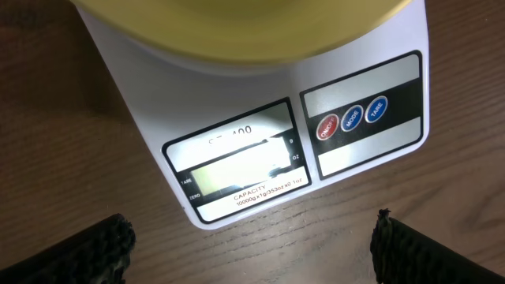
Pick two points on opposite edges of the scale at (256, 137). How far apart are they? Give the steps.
True size ~ 15.9 cm
Edge pixels: (134, 118), (429, 112)
Apparent size = sqrt((429 - 134)**2 + (118 - 112)**2) = 295 px
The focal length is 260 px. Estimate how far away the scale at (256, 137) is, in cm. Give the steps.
Depth = focal length * true size / apparent size = 260 * 15.9 / 295 = 14.0 cm
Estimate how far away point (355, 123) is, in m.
0.140
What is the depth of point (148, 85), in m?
0.115
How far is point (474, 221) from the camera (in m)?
0.201
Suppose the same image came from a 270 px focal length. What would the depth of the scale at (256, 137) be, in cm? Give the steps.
Depth = focal length * true size / apparent size = 270 * 15.9 / 295 = 14.6 cm
